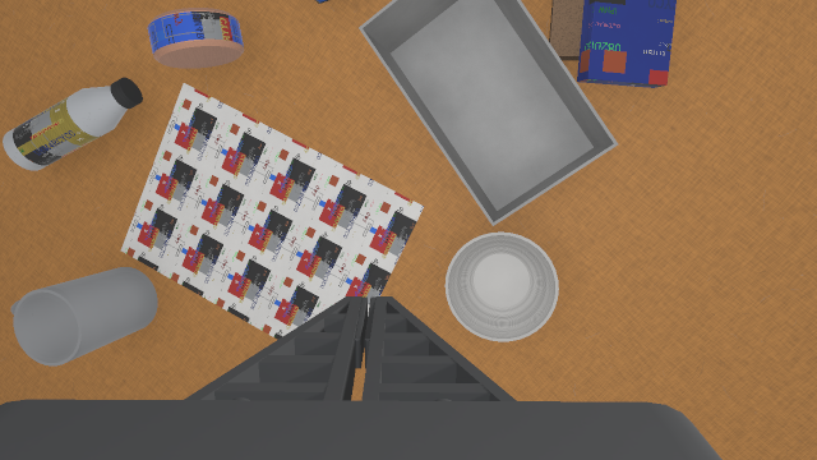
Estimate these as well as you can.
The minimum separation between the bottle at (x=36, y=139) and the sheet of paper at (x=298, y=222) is 3 cm.
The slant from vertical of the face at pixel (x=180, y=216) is 90°.
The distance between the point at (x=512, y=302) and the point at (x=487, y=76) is 23 cm.
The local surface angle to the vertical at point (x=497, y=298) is 90°.
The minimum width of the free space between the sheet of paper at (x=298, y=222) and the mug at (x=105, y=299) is 1 cm.
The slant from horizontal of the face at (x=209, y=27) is 48°.
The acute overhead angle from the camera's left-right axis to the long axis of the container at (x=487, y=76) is 55°.
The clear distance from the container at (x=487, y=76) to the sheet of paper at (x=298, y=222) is 6 cm.
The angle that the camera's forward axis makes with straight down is 13°.
